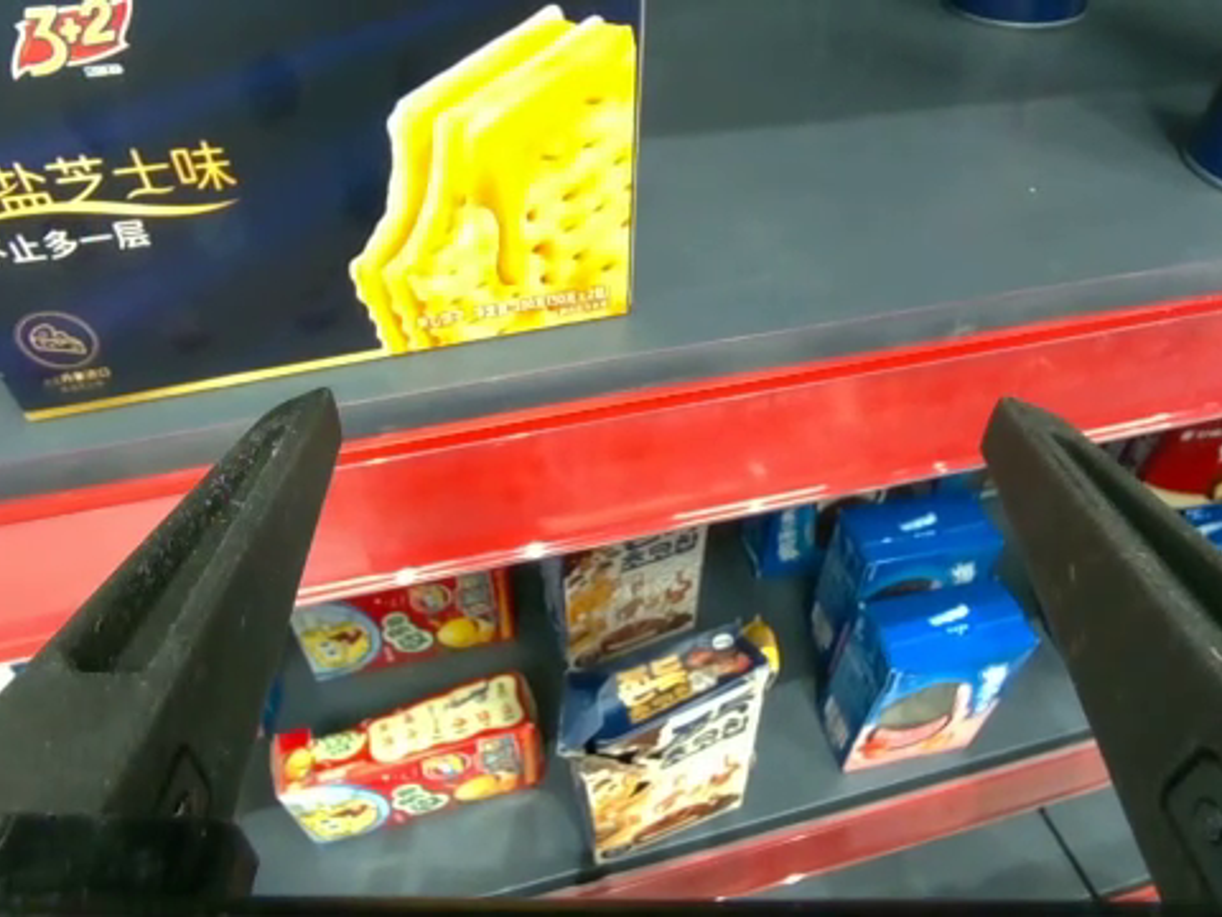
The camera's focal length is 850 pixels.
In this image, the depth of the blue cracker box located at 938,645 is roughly 48.9 cm.
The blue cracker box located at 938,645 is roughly 13.0 cm across.
